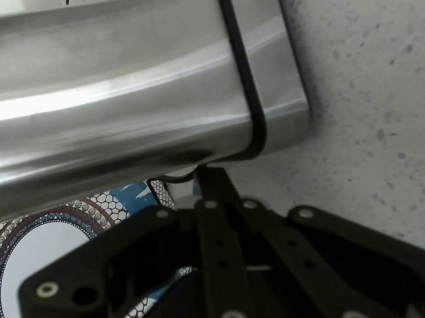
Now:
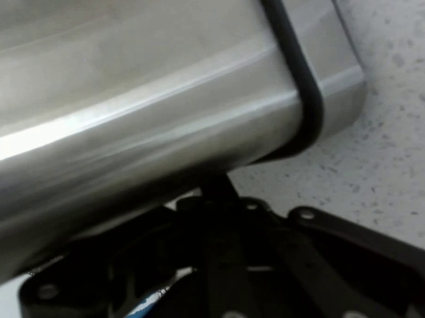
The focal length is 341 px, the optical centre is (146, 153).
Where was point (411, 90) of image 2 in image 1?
[345, 78]
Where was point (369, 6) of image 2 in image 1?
[319, 11]
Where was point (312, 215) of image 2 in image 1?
on the gripper
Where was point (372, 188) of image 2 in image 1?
[324, 160]
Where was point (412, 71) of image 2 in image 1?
[345, 63]
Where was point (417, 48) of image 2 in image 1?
[347, 45]
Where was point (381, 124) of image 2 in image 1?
[327, 105]
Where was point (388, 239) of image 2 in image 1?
on the gripper
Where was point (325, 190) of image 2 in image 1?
[295, 161]
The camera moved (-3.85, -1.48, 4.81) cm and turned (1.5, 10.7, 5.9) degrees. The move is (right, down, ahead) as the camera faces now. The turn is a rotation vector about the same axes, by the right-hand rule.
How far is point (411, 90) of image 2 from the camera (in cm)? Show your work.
In image 1: (345, 78)
Lens distortion: small
With the camera's turn undone = (345, 78) rotated by (-1.5, -10.7, -5.9) degrees = (259, 78)
Disparity in x = 259 - 411 = -152 px
Pixels from centre = 259 - 146 = 113 px
Depth = (focal length * move right - pixels from centre * move ahead) / disparity = (341 * (-3.85) - 113 * 4.81) / (-152) = (-1312.85 - 543.53) / (-152) = -1856.38 / (-152) = 12.2 cm
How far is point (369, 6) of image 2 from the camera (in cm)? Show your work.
In image 1: (319, 11)
Lens distortion: small
With the camera's turn undone = (319, 11) rotated by (-1.5, -10.7, -5.9) degrees = (230, 18)
Disparity in x = 230 - 369 = -139 px
Pixels from centre = 230 - 146 = 84 px
Depth = (focal length * move right - pixels from centre * move ahead) / disparity = (341 * (-3.85) - 84 * 4.81) / (-139) = (-1312.85 - 404.04) / (-139) = -1716.89 / (-139) = 12.4 cm
